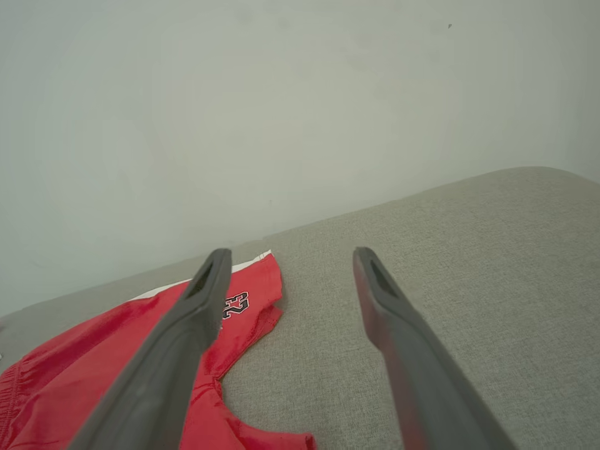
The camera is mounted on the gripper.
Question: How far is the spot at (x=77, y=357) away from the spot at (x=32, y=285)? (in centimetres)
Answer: Around 56.0 cm

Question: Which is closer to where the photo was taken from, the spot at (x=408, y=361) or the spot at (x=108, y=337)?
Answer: The spot at (x=408, y=361)

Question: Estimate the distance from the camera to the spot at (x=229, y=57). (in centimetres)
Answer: Around 49.6 cm

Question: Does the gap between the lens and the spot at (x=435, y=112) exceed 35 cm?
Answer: Yes

